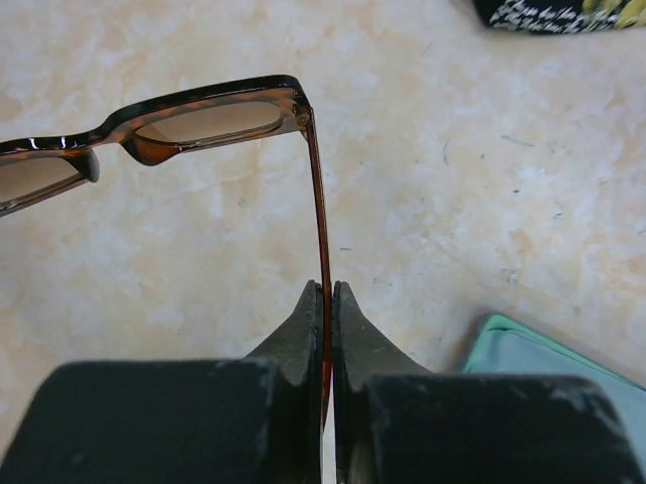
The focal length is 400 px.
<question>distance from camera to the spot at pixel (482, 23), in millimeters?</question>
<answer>309 mm.</answer>
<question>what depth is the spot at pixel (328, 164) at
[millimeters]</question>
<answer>292 mm.</answer>
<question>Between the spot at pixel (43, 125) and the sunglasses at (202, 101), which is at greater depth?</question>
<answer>The spot at pixel (43, 125).</answer>
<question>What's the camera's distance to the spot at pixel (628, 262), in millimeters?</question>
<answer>279 mm.</answer>
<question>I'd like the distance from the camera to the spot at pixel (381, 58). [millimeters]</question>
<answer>305 mm.</answer>
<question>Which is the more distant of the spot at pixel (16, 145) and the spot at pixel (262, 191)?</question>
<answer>The spot at pixel (262, 191).</answer>
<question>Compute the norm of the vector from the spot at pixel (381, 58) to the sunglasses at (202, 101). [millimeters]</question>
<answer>232 mm.</answer>
